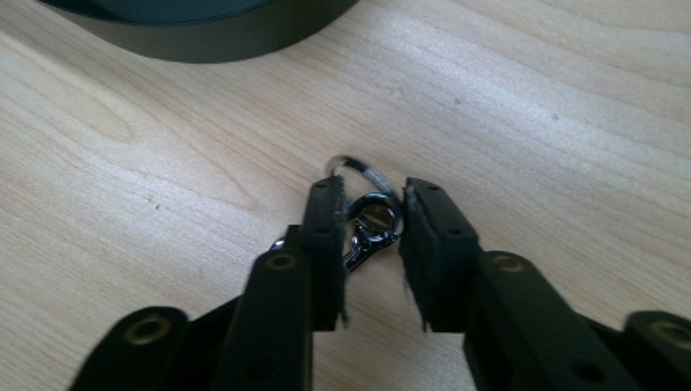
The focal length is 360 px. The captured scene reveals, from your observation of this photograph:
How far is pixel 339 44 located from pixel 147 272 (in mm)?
102

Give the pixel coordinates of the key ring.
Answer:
(364,214)

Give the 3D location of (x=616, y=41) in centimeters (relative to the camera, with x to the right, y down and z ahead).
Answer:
(8.9, -5.1, 11.5)

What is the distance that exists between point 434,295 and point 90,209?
121 mm

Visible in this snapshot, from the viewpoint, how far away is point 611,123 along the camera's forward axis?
0.382ft

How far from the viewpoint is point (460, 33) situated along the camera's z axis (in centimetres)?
11.6

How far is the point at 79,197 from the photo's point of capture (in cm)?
12.5

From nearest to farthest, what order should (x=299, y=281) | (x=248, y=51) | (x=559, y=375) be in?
(x=559, y=375), (x=299, y=281), (x=248, y=51)

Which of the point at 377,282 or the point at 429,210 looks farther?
the point at 377,282

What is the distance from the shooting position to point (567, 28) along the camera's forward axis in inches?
4.55

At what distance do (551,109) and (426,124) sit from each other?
0.137 ft

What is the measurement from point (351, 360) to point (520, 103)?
104mm

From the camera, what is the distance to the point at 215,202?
122 millimetres

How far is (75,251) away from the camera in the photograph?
0.124 meters

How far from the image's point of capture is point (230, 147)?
12.1 centimetres

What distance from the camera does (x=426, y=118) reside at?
0.118 metres

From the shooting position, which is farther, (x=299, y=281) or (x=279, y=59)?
(x=279, y=59)

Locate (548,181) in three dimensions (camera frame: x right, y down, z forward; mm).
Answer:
(68, -5, 118)
